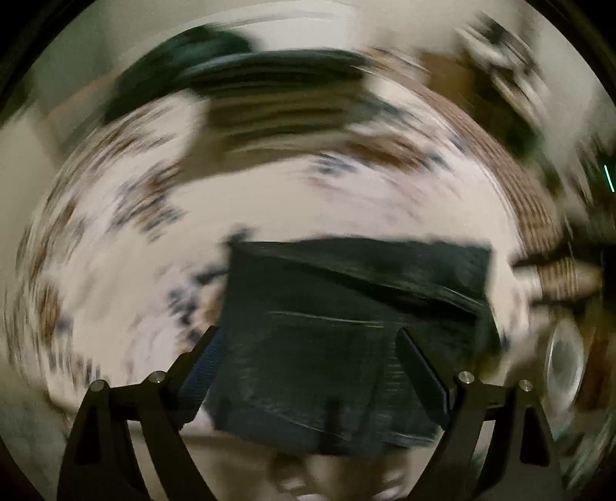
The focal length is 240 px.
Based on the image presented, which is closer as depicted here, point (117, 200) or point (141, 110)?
point (117, 200)

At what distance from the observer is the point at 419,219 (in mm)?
311

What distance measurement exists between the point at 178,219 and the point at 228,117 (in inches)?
7.09

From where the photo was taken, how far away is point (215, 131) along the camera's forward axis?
1.064 ft

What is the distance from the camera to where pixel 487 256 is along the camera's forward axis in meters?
0.28

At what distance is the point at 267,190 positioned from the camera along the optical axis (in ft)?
1.13

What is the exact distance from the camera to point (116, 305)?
26.9cm

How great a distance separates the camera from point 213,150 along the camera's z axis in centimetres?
41.3

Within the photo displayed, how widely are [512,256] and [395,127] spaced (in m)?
0.35

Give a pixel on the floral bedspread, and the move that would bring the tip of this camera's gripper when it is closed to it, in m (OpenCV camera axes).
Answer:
[134,231], offset (-0.291, -0.087, 0.190)

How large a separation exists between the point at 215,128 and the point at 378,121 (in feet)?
1.10

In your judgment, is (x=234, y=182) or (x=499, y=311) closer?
(x=499, y=311)

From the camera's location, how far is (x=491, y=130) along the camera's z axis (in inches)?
51.37

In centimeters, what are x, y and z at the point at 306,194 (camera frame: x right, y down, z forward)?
(-0.4, -9.8, 33.6)

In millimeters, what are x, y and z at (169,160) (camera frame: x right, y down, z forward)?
(-299, -221, 415)

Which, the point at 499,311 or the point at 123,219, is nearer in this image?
the point at 499,311

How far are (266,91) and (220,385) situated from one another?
40.3 centimetres

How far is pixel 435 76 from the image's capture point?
3.987 feet
